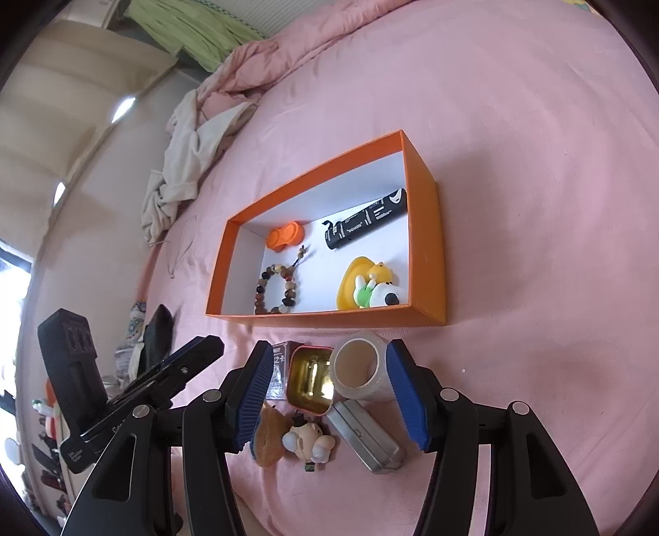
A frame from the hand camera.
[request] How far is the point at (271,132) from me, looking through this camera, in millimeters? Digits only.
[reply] 555
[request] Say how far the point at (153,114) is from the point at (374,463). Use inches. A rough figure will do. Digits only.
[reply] 65
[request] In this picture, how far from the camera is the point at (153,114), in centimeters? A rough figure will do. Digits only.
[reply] 93
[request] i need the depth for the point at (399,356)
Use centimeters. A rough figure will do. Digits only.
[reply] 10
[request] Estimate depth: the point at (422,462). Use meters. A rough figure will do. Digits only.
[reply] 0.13
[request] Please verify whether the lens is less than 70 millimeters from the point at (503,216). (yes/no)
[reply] no
